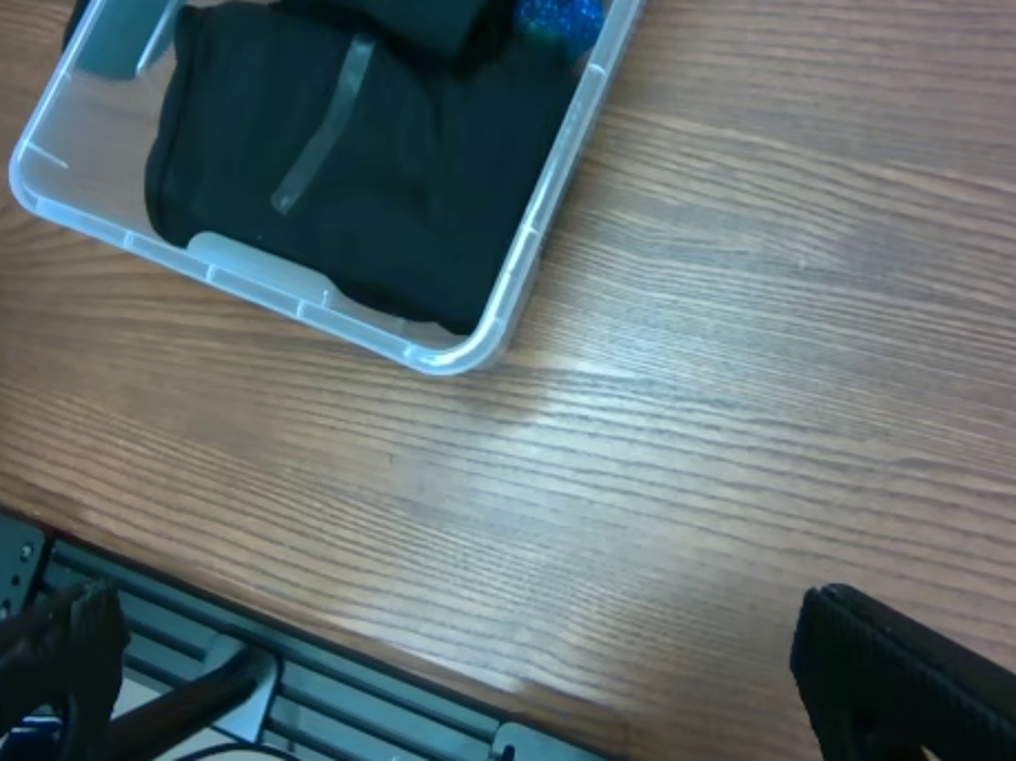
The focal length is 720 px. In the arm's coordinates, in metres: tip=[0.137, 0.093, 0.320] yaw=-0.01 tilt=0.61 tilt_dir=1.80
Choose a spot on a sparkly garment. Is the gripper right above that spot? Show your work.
Sparkly garment: at (560, 14)
Spot straight below the gripper: (555, 510)
Error right in the picture ≈ 0.009 m
Error up in the picture ≈ 0.267 m
Picture right, in the arm's axes = (cos(yaw), sin(yaw)) = (cos(-0.01), sin(-0.01)) = (1.000, -0.010)
Picture up, in the arm's axes = (-sin(yaw), cos(yaw)) = (0.010, 1.000)
Move = error right × picture right + error up × picture up = 0.009 × (1.000, -0.010) + 0.267 × (0.010, 1.000) = (0.012, 0.267) m
Goal = tip + move = (0.137, 0.093) + (0.012, 0.267) = (0.149, 0.360) m
Distance to move = √(0.012² + 0.267²) = 0.267 m
Lined up (within 0.02 m)? 0.267 ≥ 0.02, so no
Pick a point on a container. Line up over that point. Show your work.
Container: at (87, 140)
Spot straight below the gripper: (555, 510)
Error right in the picture ≈ -0.252 m
Error up in the picture ≈ 0.202 m
Picture right, in the arm's axes = (cos(yaw), sin(yaw)) = (cos(-0.01), sin(-0.01)) = (1.000, -0.010)
Picture up, in the arm's axes = (-sin(yaw), cos(yaw)) = (0.010, 1.000)
Move = error right × picture right + error up × picture up = -0.252 × (1.000, -0.010) + 0.202 × (0.010, 1.000) = (-0.250, 0.205) m
Goal = tip + move = (0.137, 0.093) + (-0.250, 0.205) = (-0.113, 0.298) m
Distance to move = √((-0.250)² + 0.205²) = 0.323 m
Lined up already (within 0.02 m)? 0.323 ≥ 0.02, so no
